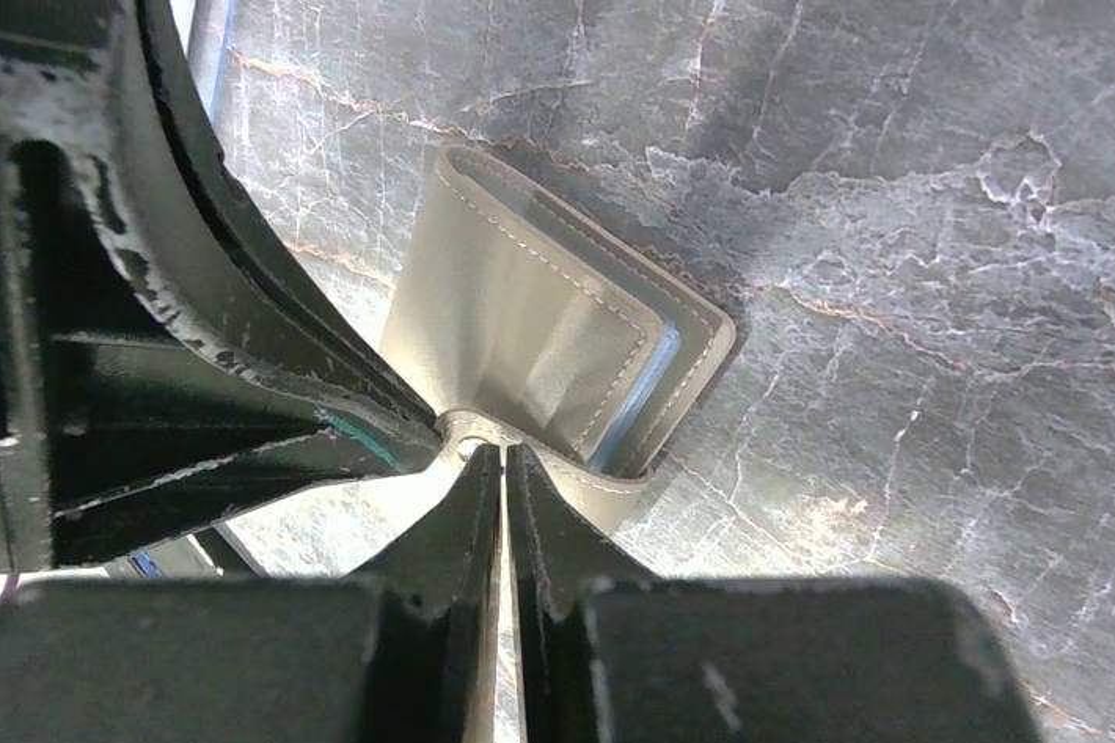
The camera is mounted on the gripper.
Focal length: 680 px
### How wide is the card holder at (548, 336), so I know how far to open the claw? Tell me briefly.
roughly 5.1 cm

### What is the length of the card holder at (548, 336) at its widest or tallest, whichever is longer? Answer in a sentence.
That's around 8.0 cm.

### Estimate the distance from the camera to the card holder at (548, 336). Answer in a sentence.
It's roughly 14.5 cm from the lens.

